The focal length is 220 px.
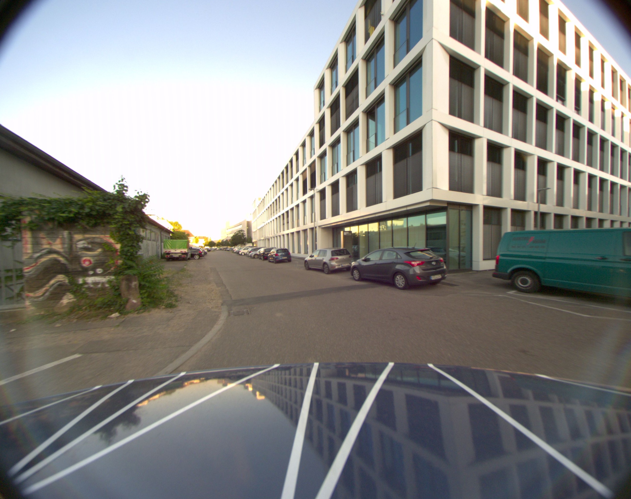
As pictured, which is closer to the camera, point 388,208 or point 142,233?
point 142,233

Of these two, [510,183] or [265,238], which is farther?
[265,238]

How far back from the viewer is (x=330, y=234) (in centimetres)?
2228

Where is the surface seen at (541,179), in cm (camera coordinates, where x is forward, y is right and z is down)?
(1439, 1458, -472)

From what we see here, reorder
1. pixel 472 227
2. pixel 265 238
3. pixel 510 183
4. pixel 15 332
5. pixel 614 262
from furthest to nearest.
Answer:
pixel 265 238, pixel 510 183, pixel 472 227, pixel 614 262, pixel 15 332

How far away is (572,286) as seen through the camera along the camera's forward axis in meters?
5.90

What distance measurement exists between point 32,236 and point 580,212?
93.5ft

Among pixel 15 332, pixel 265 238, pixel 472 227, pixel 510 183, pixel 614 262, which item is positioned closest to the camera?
pixel 15 332

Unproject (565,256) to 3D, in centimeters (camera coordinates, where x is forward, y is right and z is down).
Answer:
(603, 677, 14)

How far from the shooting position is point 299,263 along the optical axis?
20.6 meters

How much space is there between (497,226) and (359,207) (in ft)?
25.4

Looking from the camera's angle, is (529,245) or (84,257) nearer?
(84,257)

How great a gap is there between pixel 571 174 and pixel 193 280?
84.7 ft

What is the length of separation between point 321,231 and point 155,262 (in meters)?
17.0

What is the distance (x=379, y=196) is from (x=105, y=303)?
1283 centimetres

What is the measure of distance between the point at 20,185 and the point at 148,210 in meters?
3.93

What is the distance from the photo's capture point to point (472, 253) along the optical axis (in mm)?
11366

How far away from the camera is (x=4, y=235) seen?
4292mm

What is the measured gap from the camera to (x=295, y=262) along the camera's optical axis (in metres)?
22.0

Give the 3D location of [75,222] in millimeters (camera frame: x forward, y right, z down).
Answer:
(4521, -4926, -595)

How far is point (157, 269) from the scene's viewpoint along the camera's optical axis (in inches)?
212

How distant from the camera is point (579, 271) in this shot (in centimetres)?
579

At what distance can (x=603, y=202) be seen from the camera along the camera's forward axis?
19404mm
